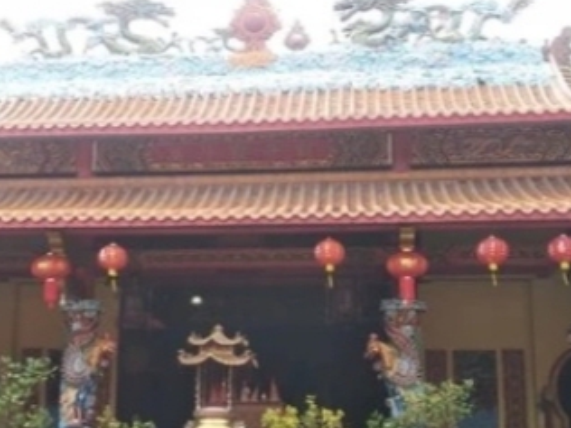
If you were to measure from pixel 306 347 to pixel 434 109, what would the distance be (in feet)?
13.8

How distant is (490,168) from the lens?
1326 cm

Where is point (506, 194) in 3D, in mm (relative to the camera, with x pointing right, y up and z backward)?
(2802, 246, -12399)

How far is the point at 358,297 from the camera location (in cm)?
1434

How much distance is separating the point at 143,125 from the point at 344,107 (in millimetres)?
2885

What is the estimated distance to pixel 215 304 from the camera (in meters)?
14.9

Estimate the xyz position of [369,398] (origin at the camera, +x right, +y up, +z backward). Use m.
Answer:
(1.29, -2.84, -14.78)

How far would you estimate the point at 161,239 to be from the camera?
1338 centimetres

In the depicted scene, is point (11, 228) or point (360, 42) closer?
point (11, 228)

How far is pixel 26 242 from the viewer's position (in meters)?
12.7

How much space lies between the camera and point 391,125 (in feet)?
42.8

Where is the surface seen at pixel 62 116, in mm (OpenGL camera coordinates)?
(-3369, 1473, -14428)

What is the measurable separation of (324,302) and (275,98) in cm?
319

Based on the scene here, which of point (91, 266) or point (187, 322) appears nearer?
point (91, 266)

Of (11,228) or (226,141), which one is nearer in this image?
(11,228)

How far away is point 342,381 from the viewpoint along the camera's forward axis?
1485 centimetres

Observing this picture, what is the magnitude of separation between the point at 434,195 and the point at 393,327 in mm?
1798

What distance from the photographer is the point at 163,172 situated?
13.8m

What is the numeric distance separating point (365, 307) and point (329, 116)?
301cm

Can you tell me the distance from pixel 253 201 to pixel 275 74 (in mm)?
3364

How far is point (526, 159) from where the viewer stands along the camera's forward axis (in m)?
13.3
